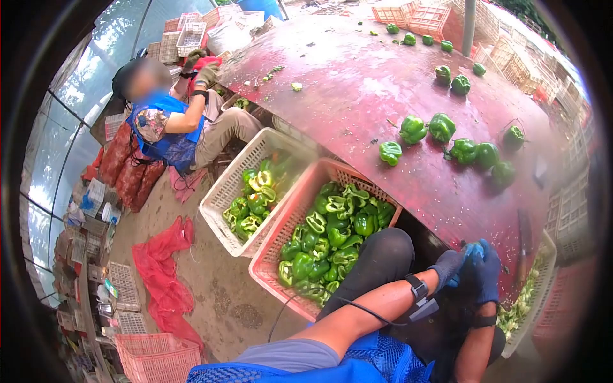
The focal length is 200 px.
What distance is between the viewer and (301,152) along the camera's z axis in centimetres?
81.2

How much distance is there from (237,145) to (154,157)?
2.087 feet

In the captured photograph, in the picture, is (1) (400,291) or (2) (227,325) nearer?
(1) (400,291)

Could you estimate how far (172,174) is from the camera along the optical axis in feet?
5.043

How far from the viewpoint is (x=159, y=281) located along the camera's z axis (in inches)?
37.15

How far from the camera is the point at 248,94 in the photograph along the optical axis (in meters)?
0.948

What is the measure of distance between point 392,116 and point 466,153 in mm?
297

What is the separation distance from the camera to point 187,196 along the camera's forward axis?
50.89 inches

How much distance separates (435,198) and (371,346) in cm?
42.1

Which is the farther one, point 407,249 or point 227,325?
point 227,325

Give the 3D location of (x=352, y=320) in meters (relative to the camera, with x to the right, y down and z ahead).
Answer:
(0.083, 0.211, 0.276)

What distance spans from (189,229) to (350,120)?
3.716 ft

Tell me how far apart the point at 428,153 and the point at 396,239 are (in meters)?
0.351

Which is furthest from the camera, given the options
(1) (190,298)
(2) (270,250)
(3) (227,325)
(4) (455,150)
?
(1) (190,298)

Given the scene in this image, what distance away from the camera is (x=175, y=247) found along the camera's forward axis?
1.065 m

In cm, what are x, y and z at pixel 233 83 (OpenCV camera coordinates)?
(-45.1, -72.5, 106.9)

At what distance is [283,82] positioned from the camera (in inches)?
35.19

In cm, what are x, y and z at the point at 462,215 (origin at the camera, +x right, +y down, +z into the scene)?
(45.7, 5.7, 42.4)

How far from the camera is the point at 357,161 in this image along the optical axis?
1.926ft

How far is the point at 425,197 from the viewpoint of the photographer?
0.482 meters

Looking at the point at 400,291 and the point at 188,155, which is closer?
the point at 400,291

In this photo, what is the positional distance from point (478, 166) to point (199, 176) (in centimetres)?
163.4

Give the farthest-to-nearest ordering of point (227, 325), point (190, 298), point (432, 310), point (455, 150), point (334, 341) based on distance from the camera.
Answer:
1. point (190, 298)
2. point (227, 325)
3. point (455, 150)
4. point (432, 310)
5. point (334, 341)
